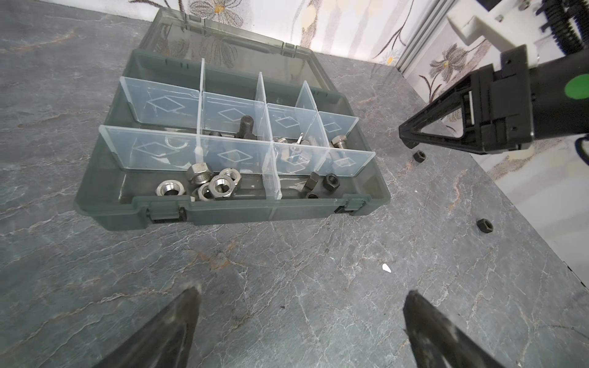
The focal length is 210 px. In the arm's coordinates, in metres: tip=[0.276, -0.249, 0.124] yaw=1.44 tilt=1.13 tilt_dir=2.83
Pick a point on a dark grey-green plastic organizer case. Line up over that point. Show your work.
Dark grey-green plastic organizer case: at (223, 216)
Going straight down, the gripper lands at: (253, 322)
Offset right in the image ≈ -0.043 m
Offset up in the image ≈ 0.076 m
Image right, in the arm's axes = (cos(yaw), sin(yaw)) = (cos(1.44), sin(1.44)) = (0.130, 0.991)
Image up, in the arm's axes = (-sin(yaw), cos(yaw)) = (-0.991, 0.130)
Move = offset right × image right + offset up × image up = -0.043 × (0.130, 0.991) + 0.076 × (-0.991, 0.130) = (-0.081, -0.033) m
Goal = tip + move = (0.276, -0.249) + (-0.081, -0.033) = (0.195, -0.282) m
Distance to move = √((-0.081)² + (-0.033)²) = 0.087 m
Lined up before the move (within 0.02 m)? 0.087 ≥ 0.02, so no
